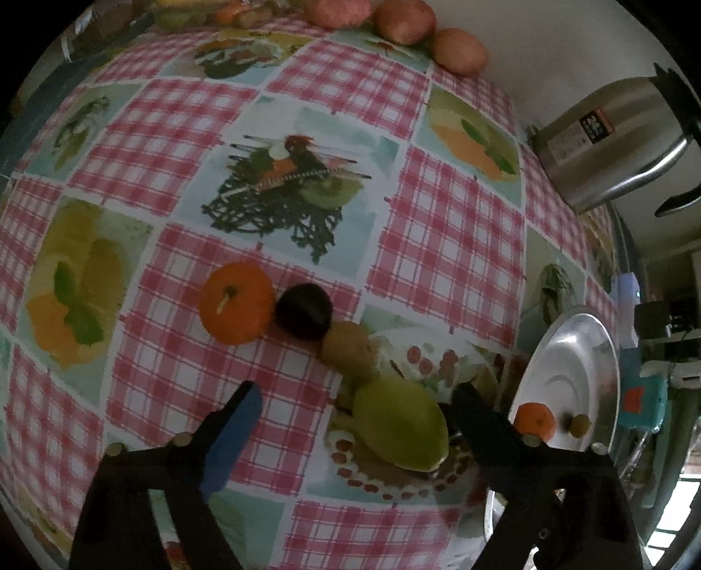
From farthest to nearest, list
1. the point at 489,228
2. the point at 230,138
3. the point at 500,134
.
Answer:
the point at 500,134 → the point at 489,228 → the point at 230,138

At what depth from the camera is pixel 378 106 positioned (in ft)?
0.56

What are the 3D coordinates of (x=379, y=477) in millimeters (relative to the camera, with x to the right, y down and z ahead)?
(14, 99, 136)

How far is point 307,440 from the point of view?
0.423ft

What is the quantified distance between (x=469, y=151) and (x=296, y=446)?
25.4 centimetres

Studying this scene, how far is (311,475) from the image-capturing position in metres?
0.13

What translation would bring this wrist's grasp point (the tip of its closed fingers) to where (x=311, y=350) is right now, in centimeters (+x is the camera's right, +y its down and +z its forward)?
(-2.2, -1.3, 0.6)

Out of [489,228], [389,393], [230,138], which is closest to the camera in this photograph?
[389,393]

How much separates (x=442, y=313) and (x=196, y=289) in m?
0.14

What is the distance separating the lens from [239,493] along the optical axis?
0.368 ft

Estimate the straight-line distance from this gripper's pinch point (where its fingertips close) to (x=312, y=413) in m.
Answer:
0.03

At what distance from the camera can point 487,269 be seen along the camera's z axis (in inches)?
6.93

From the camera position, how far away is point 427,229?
0.541ft

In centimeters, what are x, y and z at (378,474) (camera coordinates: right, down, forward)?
(1.4, 9.7, 13.6)

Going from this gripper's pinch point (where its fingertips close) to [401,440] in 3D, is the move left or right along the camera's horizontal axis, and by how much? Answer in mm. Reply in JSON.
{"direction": "right", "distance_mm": 20}

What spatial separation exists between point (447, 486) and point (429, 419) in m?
0.09

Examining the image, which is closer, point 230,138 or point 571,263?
point 230,138

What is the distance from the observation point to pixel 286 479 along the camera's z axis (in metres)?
0.12

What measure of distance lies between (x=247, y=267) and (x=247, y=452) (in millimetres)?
94

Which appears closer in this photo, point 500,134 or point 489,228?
point 489,228

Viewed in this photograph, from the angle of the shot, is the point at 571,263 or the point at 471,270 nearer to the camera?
the point at 471,270

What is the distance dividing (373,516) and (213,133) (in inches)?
10.56

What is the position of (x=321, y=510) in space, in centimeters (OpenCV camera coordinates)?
(-2.0, 11.7, 12.3)

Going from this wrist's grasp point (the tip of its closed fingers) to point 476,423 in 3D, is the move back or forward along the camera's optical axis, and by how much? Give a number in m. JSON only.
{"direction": "back", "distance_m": 0.043}

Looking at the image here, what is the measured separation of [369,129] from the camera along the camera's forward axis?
0.544 feet

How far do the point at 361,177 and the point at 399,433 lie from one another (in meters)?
0.15

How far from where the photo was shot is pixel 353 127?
162mm
